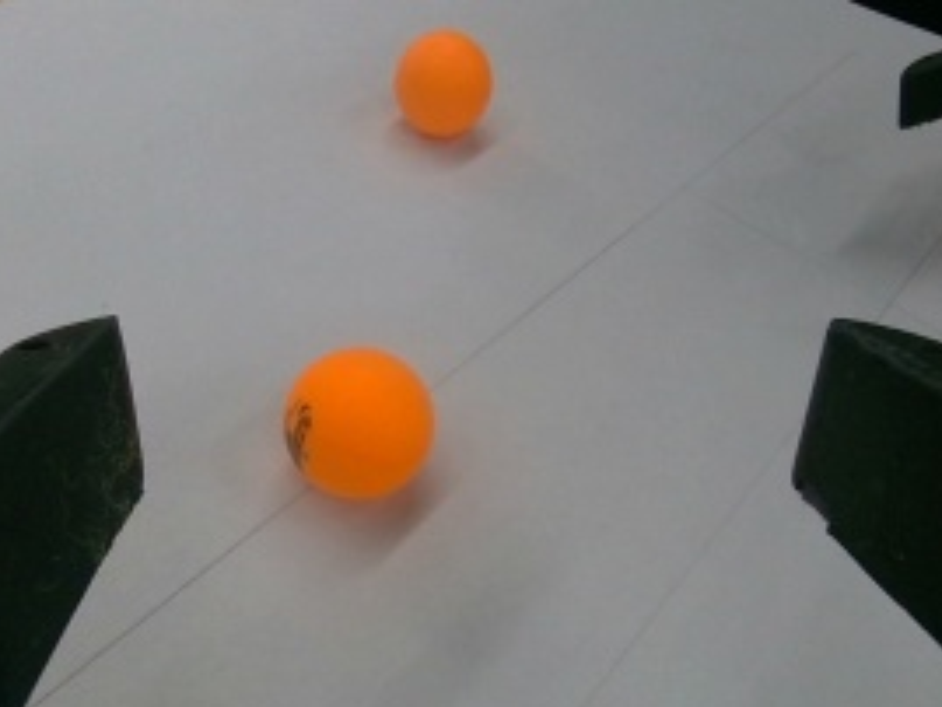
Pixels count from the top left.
The orange ball @ (x=362, y=418) — how wide is it in reality (m)?
0.038 meters
